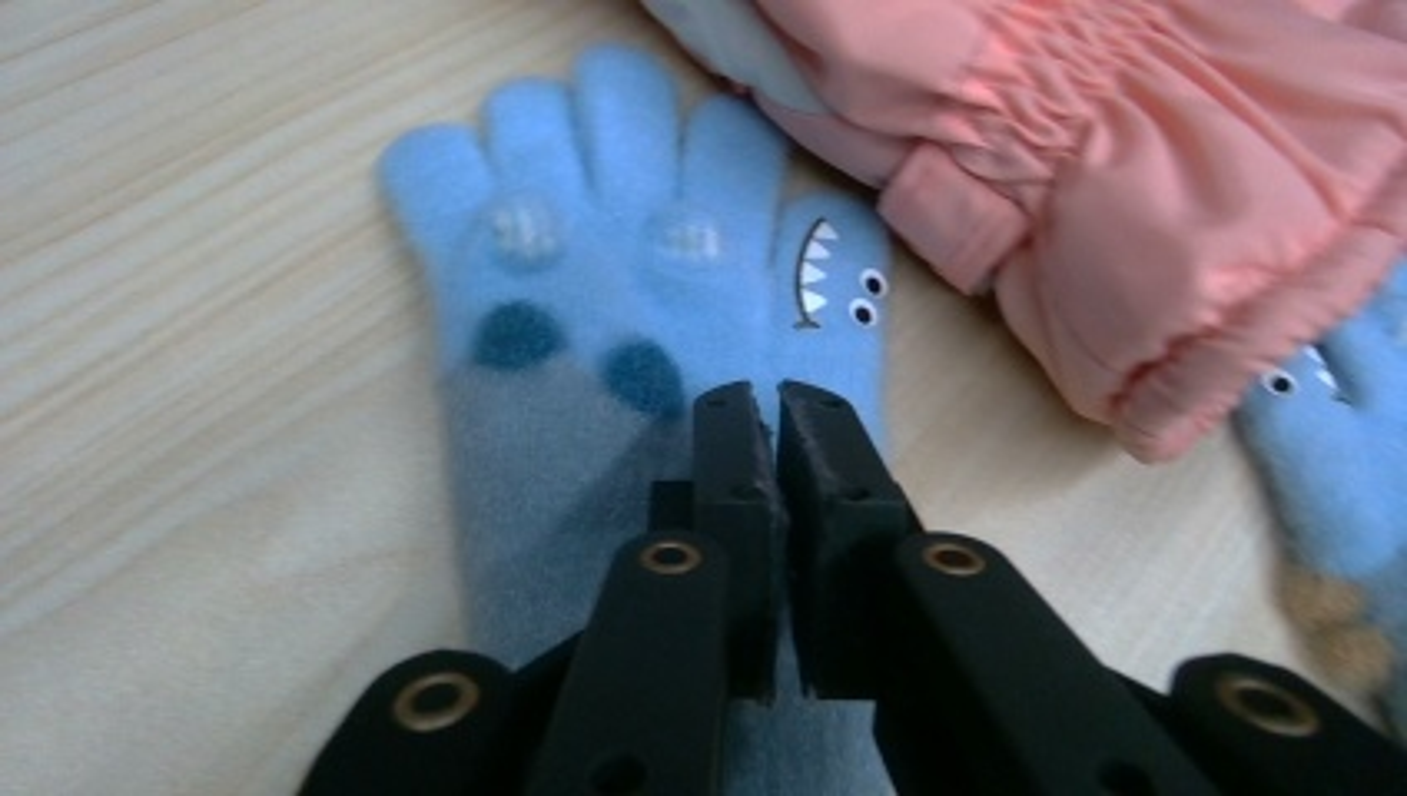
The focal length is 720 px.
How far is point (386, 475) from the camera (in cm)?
11.0
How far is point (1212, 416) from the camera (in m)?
0.094
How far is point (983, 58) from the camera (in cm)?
10.6
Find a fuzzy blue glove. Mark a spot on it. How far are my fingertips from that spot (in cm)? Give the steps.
Where the fingertips would meet: pixel (769, 439), depth: about 11.2 cm
Fuzzy blue glove: pixel (638, 283), depth: about 10.9 cm
Ahead = object depth - fingertip depth = 10.9 - 11.2 = -0.3 cm
Right of the fingertips: about -2.0 cm
Down from the fingertips: about -2.4 cm
Total distance = sqrt(ahead^2 + right^2 + down^2) = sqrt((-0.3)^2 + (-2.0)^2 + (-2.4)^2) = 3.1 cm
